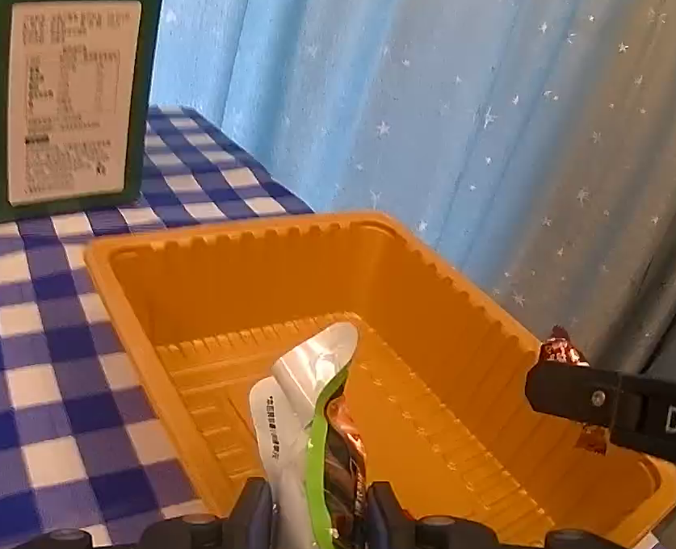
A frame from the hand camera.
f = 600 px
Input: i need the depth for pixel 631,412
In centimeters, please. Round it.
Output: It's about 14 centimeters away.
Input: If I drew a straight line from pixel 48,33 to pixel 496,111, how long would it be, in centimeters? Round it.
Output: It's about 70 centimeters.
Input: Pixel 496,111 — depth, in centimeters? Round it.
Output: About 90 centimeters.
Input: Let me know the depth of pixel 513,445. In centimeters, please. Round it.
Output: Close to 32 centimeters.
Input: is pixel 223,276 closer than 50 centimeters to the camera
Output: yes
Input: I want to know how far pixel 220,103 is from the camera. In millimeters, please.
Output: I'd estimate 767 millimeters.
